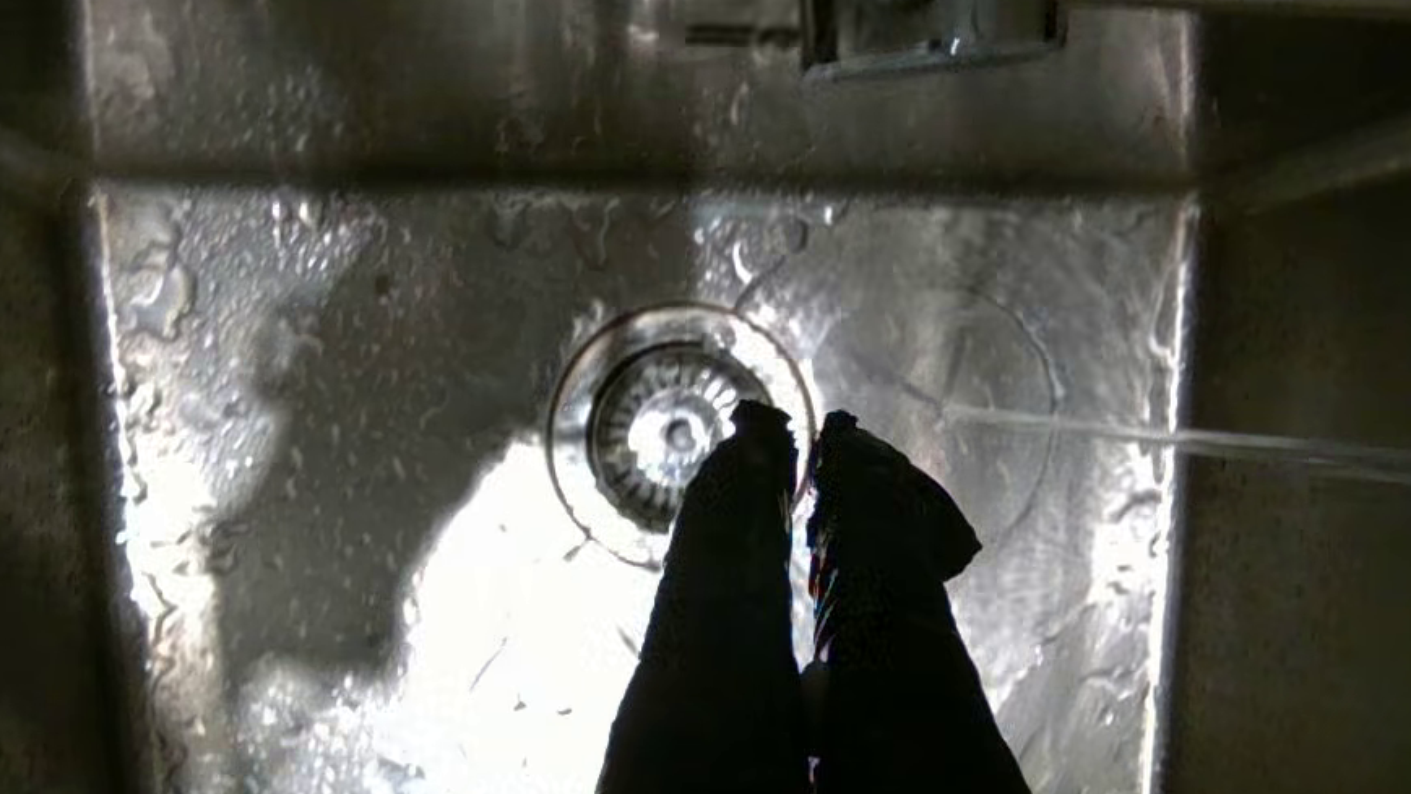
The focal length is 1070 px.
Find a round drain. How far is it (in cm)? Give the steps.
Location: (681, 359)
Opposite edges: (563, 501), (767, 334)
Span in the image = √((767 - 563)² + (501 - 334)²) = 264 px
True span ≈ 10.9 cm
Distance = focal length × true span / span in the image = 1070 × 10.9 / 264 = 44.2 cm
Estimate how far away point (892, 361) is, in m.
0.453
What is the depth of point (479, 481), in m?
0.439
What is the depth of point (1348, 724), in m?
0.405
